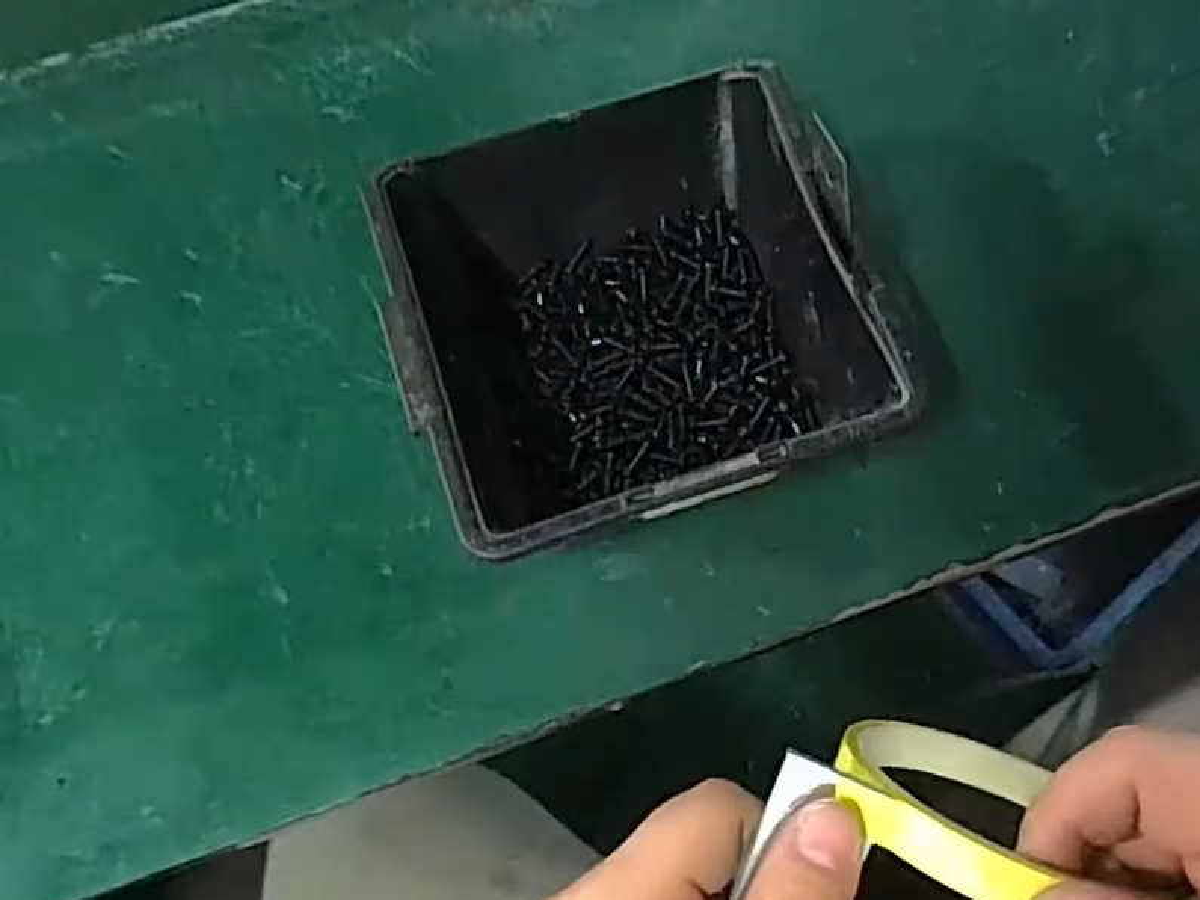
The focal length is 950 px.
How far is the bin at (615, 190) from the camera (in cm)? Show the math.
Edge pixels: (394, 375), (856, 241)
True size ≈ 13.8 cm
Size in the image = √((856 - 394)² + (375 - 241)²) = 481 px
Distance = focal length × true size / size in the image = 950 × 13.8 / 481 = 27.3 cm
